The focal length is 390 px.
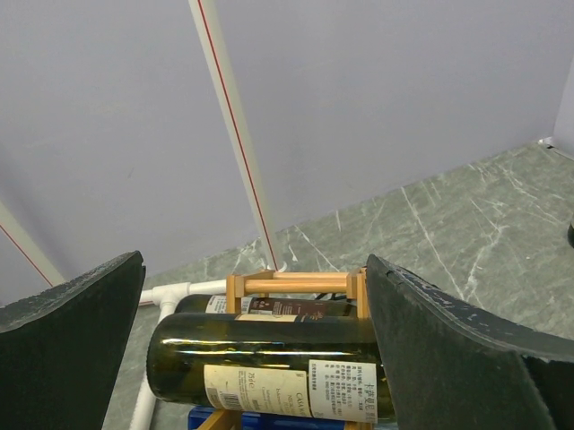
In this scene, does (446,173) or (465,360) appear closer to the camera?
(465,360)

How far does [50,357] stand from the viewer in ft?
0.275

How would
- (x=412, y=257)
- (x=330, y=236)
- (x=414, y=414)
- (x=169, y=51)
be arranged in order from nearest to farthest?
1. (x=414, y=414)
2. (x=169, y=51)
3. (x=412, y=257)
4. (x=330, y=236)

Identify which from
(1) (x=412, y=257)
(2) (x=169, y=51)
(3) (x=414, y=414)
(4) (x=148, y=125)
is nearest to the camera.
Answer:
(3) (x=414, y=414)

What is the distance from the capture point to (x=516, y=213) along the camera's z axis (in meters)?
0.709

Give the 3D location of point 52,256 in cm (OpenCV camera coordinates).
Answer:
(-42.3, 7.5, 67.3)

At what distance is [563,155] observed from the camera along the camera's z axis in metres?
0.818

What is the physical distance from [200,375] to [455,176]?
707 millimetres

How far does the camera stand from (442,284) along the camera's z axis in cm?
61.7

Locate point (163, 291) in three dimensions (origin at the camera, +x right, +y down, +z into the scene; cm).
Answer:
(-21.5, 13.3, 66.3)

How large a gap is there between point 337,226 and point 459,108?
33.0 cm

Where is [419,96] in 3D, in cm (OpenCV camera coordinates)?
(24.3, -21.9, 72.5)

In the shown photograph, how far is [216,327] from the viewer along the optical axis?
306 millimetres

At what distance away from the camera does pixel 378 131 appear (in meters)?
0.740

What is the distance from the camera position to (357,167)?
77.1 cm

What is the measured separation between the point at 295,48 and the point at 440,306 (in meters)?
0.588

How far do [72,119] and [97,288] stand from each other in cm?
55.6

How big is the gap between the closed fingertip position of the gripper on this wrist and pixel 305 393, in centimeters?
16.2

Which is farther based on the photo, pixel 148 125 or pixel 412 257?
pixel 412 257

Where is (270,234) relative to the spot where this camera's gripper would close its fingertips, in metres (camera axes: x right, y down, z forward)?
(-0.013, 0.011, 0.440)

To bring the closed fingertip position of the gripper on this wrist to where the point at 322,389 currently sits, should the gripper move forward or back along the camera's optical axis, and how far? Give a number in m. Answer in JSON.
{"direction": "forward", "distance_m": 0.116}

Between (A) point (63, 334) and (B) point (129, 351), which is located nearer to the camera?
(A) point (63, 334)

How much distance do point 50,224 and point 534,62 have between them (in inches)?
37.04

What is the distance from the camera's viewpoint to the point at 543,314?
0.548 metres

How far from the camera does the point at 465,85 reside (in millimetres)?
743

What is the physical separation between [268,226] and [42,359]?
497 mm

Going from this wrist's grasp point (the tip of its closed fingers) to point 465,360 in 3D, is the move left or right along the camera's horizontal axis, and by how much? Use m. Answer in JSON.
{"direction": "right", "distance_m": 0.048}
